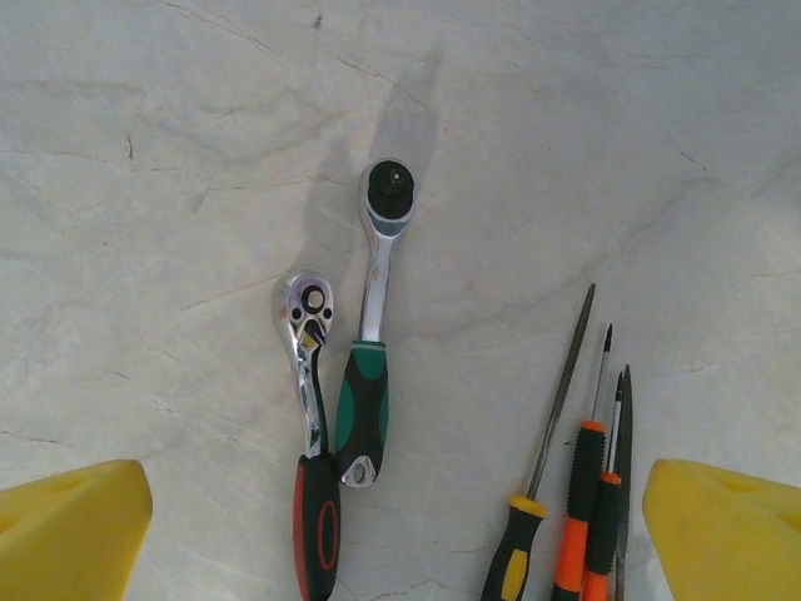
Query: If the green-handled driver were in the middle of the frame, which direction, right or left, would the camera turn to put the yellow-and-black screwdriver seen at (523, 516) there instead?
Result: right
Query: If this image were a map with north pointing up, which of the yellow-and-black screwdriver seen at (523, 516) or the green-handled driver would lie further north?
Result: the green-handled driver
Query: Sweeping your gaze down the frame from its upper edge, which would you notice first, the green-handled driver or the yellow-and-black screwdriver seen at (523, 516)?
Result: the green-handled driver
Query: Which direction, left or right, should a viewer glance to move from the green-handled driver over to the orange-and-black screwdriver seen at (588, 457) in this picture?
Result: right
